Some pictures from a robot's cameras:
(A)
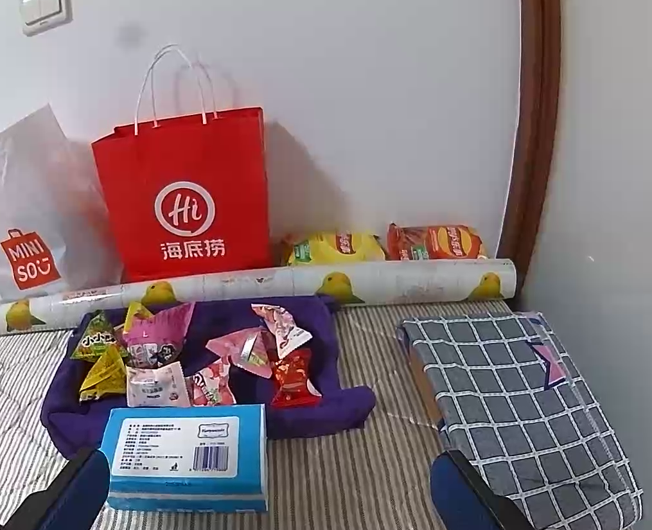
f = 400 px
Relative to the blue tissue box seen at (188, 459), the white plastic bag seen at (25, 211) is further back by 14.4 cm.
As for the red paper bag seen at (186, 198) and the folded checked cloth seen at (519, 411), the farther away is the red paper bag.
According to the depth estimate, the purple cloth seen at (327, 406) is 37.4 cm from the camera.
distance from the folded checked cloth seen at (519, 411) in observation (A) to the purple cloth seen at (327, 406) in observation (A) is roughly 22.5 cm
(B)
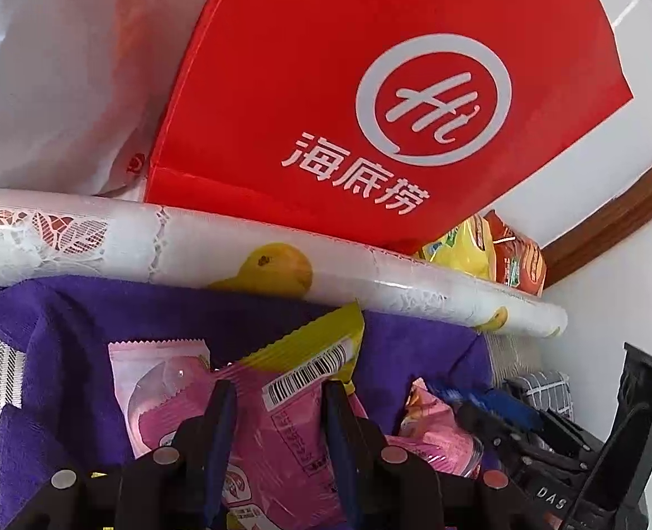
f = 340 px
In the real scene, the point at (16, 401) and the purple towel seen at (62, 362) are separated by 4.6 cm, point to point.
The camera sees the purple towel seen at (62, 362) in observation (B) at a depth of 10.9 cm.
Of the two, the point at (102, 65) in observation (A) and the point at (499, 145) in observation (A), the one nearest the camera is the point at (102, 65) in observation (A).
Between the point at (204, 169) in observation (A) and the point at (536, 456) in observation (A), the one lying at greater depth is the point at (204, 169) in observation (A).
